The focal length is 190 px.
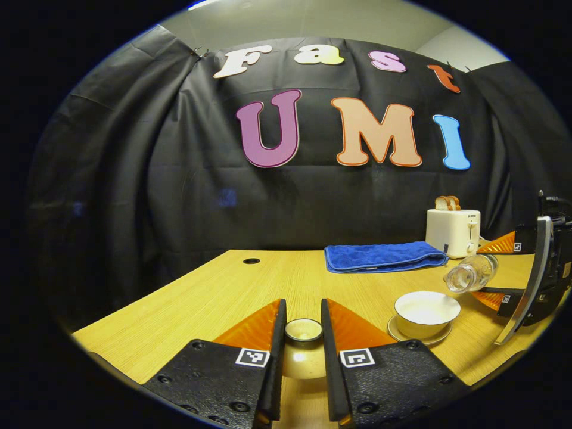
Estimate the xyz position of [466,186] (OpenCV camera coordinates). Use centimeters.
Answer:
(77.0, -14.3, 53.5)

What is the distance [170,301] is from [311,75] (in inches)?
38.60

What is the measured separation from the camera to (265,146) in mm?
664

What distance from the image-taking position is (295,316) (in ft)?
0.872

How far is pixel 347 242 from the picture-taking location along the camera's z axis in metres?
0.677

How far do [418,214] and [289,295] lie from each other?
59.8 cm

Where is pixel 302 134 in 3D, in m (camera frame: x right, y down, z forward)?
(0.055, -0.335, 0.649)

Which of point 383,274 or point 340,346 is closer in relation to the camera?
point 340,346

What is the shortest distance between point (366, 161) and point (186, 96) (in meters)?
0.837

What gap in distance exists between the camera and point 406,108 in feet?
1.845

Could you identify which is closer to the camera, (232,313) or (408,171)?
(232,313)

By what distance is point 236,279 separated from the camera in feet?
1.435

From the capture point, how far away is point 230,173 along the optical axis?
0.712m

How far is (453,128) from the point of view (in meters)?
0.517

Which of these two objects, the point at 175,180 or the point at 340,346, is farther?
the point at 175,180

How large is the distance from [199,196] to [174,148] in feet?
0.796

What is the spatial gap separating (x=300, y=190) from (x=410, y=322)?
1.948ft

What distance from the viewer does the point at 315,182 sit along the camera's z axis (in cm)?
66.6

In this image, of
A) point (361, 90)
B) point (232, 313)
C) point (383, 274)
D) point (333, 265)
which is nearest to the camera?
point (232, 313)

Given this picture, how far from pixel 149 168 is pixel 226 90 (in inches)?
21.03

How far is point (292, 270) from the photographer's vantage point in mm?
508

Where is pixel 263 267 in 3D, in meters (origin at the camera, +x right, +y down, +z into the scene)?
(-0.068, 0.176, 0.536)

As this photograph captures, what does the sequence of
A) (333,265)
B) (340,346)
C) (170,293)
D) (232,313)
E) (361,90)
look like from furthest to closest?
(361,90) > (333,265) > (170,293) > (232,313) > (340,346)
